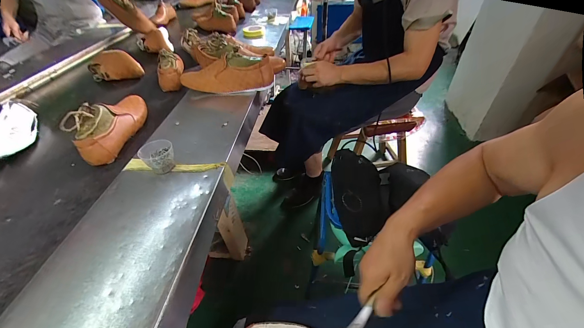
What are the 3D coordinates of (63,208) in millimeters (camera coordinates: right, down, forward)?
(-476, 94, 520)

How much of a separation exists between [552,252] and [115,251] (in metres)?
0.547

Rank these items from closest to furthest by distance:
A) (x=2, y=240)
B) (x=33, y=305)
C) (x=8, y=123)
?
(x=33, y=305), (x=2, y=240), (x=8, y=123)

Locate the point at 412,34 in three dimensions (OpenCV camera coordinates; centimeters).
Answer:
(37.4, -40.2, 77.4)

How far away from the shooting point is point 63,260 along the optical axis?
38.9cm

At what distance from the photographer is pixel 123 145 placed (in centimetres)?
65.6

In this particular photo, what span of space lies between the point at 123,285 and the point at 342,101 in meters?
0.779

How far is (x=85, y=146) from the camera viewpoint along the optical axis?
57.0cm

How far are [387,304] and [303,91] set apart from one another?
0.800 m

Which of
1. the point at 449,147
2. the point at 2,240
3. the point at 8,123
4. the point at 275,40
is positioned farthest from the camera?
the point at 449,147

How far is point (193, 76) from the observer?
733mm

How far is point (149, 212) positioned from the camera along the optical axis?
1.480 ft

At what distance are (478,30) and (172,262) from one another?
210.5 cm

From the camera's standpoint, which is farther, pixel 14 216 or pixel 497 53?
pixel 497 53

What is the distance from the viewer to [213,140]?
1.942 ft

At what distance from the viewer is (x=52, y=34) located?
1487 mm

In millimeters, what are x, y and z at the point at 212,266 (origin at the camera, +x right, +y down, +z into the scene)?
(-333, 428, 1040)

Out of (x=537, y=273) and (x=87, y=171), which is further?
(x=87, y=171)

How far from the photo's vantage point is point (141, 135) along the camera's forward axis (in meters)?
0.714

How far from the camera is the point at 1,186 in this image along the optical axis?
1.965 ft

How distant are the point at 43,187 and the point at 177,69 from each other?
54.5cm

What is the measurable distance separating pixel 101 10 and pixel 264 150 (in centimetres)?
131.9

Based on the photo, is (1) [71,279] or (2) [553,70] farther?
(2) [553,70]
